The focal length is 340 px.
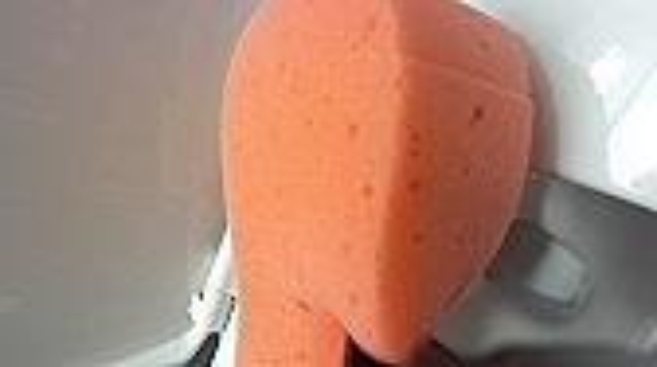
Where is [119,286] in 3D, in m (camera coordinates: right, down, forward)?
(-0.151, 0.076, 0.256)

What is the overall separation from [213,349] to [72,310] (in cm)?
11.0

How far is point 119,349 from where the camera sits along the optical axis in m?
0.276

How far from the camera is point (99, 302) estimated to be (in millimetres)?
254

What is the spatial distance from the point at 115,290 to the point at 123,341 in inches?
2.02

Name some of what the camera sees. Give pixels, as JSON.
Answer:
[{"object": "sponge", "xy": [381, 185]}]

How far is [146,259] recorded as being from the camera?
256mm

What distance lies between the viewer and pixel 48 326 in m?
0.244

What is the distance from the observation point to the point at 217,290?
0.266 meters

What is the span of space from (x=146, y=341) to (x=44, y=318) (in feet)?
0.249

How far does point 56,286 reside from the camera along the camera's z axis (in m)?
0.236

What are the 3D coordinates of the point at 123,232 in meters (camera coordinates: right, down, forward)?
(-0.139, 0.032, 0.241)

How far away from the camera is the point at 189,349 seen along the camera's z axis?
28.8 centimetres

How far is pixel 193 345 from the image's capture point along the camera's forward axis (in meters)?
0.289

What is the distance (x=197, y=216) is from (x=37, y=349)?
14.9 cm
